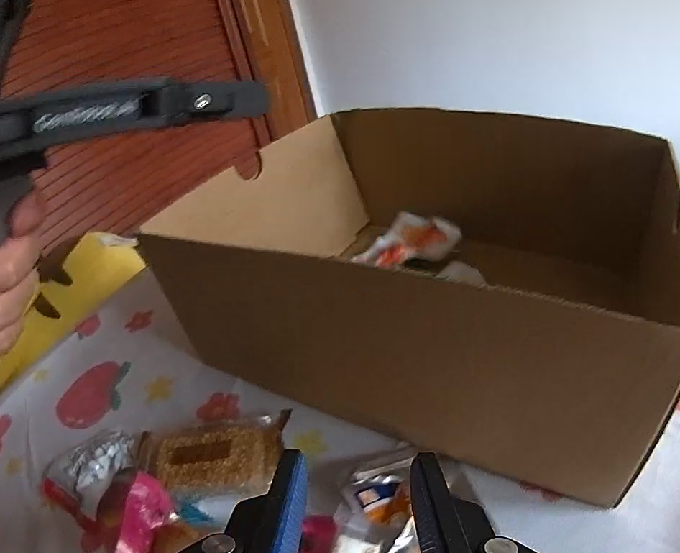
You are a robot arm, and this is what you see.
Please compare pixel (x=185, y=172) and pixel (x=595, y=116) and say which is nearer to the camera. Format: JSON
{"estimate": "pixel (x=185, y=172)"}
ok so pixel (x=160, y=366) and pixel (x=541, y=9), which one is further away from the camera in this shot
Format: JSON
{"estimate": "pixel (x=541, y=9)"}
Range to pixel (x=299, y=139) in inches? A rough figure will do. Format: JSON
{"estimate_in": 15}
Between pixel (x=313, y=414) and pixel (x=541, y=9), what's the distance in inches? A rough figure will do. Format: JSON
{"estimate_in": 70}
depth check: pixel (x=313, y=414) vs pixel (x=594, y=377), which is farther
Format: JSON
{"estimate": "pixel (x=313, y=414)"}
